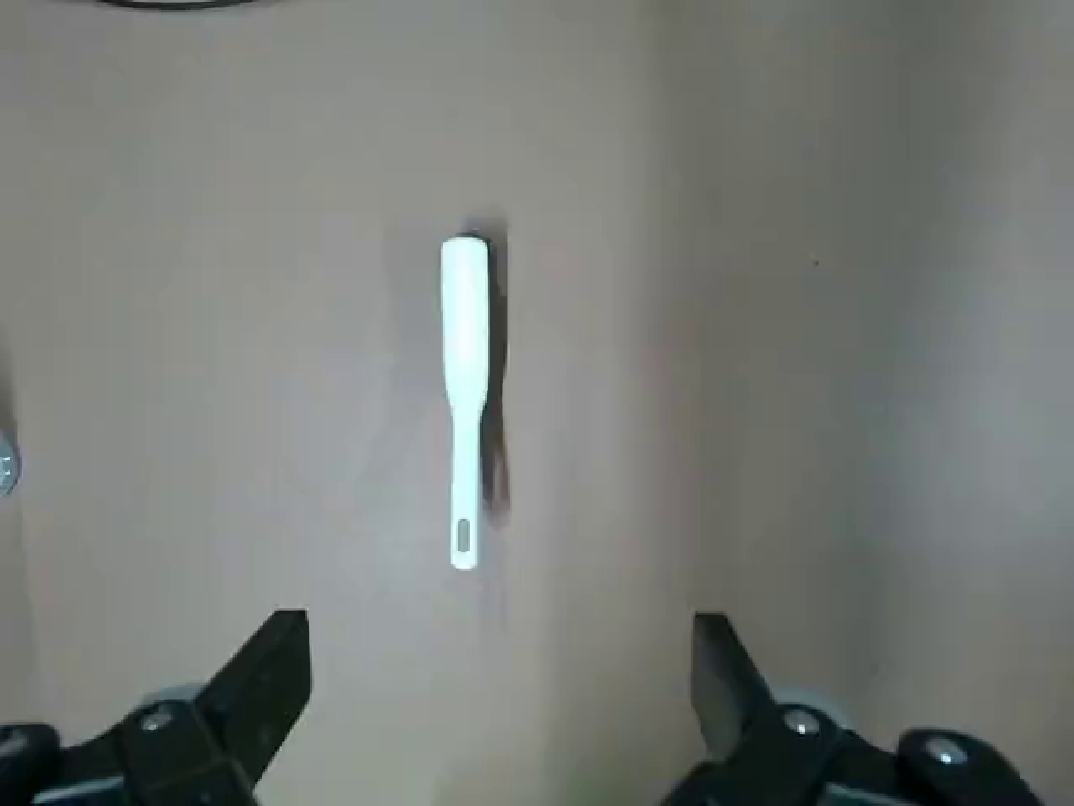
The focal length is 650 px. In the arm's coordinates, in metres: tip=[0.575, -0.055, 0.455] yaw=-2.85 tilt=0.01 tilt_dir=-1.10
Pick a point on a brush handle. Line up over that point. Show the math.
Brush handle: pixel (467, 420)
Going straight down, the gripper lands at: (540, 410)
Gap right in the image ≈ -0.062 m
Gap up in the image ≈ -0.003 m
Image right, in the arm's axes = (cos(yaw), sin(yaw)) = (cos(-2.85), sin(-2.85)) = (-0.958, -0.287)
Image up, in the arm's axes = (-sin(yaw), cos(yaw)) = (0.287, -0.958)
Move = gap right × image right + gap up × image up = -0.062 × (-0.958, -0.287) + (-0.003) × (0.287, -0.958) = (0.059, 0.021) m
New position = tip + move = (0.575, -0.055) + (0.059, 0.021) = (0.634, -0.034) m
Length of the move = √(0.059² + 0.021²) = 0.063 m
Already lined up (within 0.02 m)? 0.063 ≥ 0.02, so no
